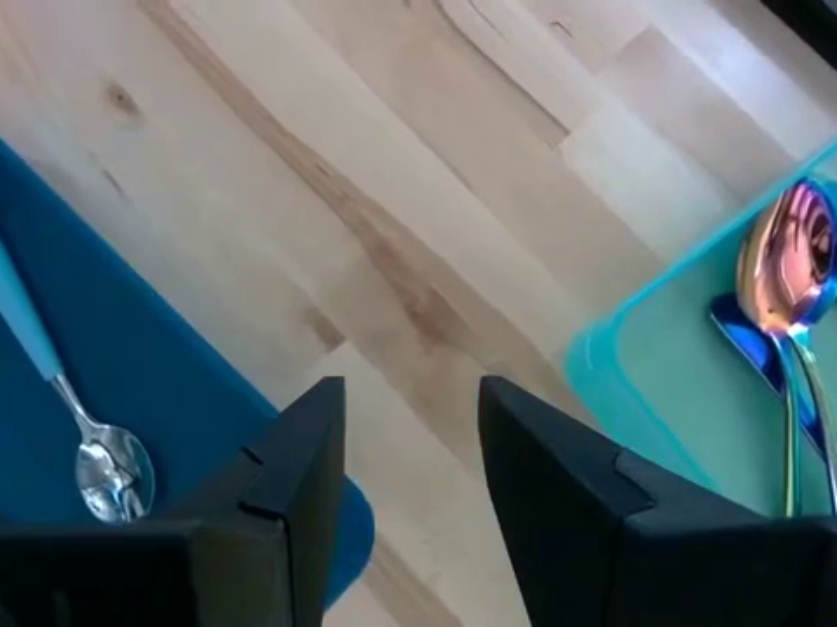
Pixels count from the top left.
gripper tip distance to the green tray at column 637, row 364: 179 mm
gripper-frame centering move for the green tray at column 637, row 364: right 107 mm / down 54 mm
